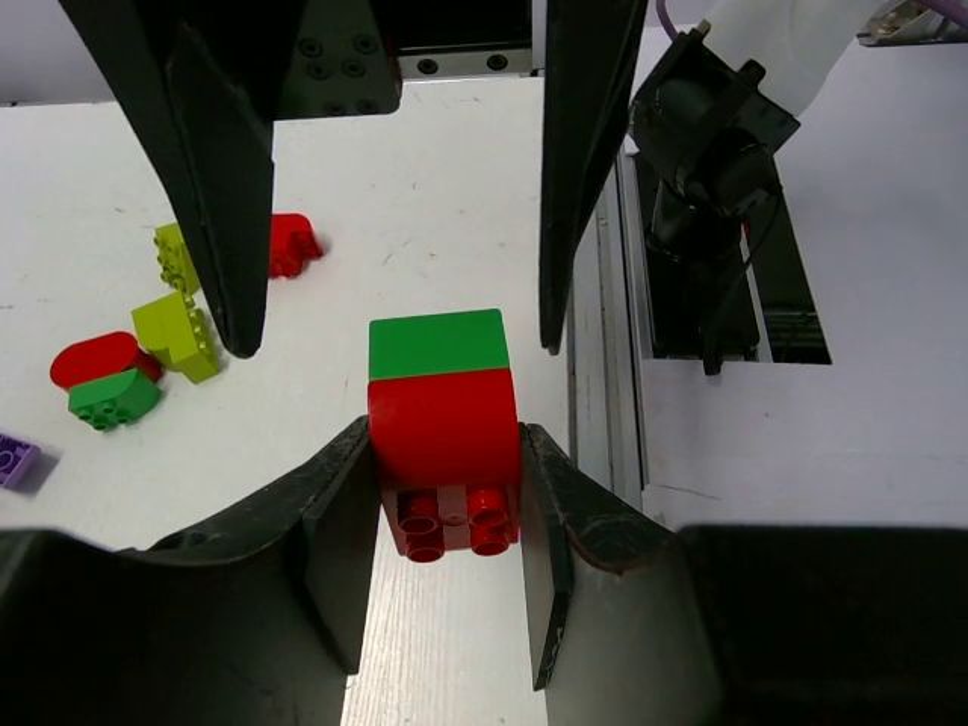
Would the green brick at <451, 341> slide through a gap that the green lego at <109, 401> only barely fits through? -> Yes.
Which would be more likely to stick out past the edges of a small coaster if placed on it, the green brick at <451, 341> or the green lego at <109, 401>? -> The green lego.
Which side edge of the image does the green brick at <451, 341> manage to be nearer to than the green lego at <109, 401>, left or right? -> Right.
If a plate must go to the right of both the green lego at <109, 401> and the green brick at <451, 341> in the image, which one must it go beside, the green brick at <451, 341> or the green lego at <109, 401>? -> The green brick.
